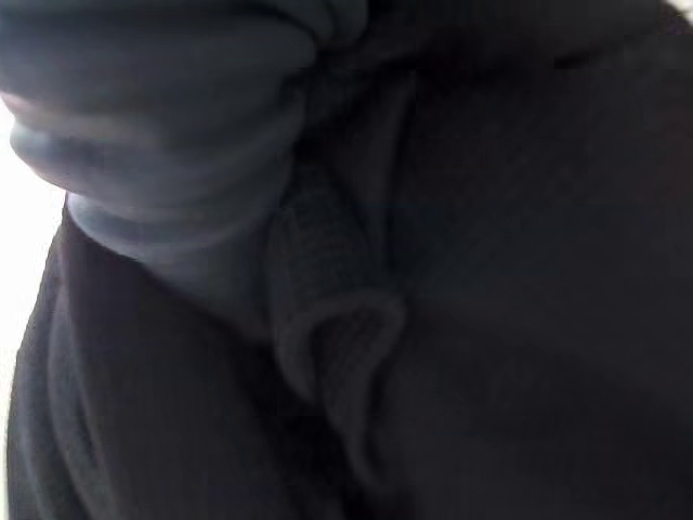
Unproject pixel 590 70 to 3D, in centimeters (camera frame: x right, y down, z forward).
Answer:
(4.9, -3.9, 6.4)

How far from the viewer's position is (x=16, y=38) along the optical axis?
0.138 feet

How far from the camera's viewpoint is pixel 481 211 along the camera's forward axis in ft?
0.217

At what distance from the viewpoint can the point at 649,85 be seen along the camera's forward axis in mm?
61

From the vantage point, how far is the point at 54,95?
1.84 inches

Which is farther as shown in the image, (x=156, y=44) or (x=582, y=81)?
(x=582, y=81)

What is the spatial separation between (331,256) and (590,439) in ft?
0.188

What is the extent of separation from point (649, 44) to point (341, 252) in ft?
0.220

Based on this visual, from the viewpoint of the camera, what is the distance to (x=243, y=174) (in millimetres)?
58

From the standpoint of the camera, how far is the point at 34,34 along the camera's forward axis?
1.63 inches

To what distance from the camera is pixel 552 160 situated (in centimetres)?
6.3

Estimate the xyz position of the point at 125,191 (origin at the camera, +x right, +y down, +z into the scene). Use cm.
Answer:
(-3.5, -1.4, 5.7)

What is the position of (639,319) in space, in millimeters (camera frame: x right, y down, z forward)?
(52, 8, 58)

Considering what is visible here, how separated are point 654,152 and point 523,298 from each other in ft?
0.100

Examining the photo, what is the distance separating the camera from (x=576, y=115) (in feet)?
0.204

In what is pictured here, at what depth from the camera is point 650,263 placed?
0.057 metres

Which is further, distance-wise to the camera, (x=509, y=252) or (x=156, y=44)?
(x=509, y=252)
